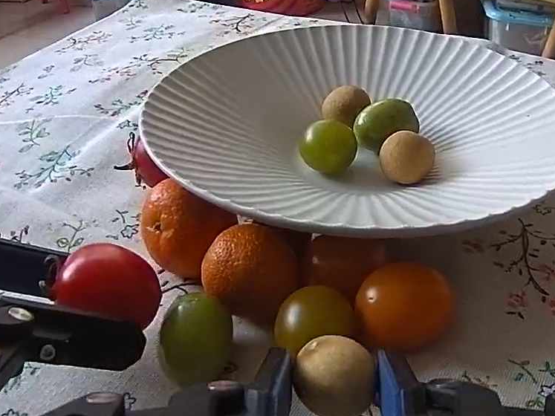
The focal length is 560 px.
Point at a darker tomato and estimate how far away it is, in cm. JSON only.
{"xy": [104, 279], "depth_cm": 17.0}
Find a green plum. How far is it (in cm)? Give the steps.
Position in the image: (327, 145)
Endpoints: (304, 133), (353, 160)
Apparent span = √((353 − 304)² + (160 − 133)²) = 56 px
Actual span ≈ 2.7 cm
Distance = focal length × actual span ÷ apparent span = 560 × 2.7 ÷ 56 = 27.0 cm
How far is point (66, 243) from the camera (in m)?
0.250
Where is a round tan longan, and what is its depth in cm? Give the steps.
Position in the image: (409, 155)
Endpoints: (382, 146), (431, 170)
Apparent span = √((431 − 382)² + (170 − 146)²) = 55 px
Actual span ≈ 2.5 cm
Distance = focal length × actual span ÷ apparent span = 560 × 2.5 ÷ 55 = 25.5 cm
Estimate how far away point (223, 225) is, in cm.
21.7
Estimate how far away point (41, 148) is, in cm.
31.8
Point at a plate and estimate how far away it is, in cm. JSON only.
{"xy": [224, 125], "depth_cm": 27.2}
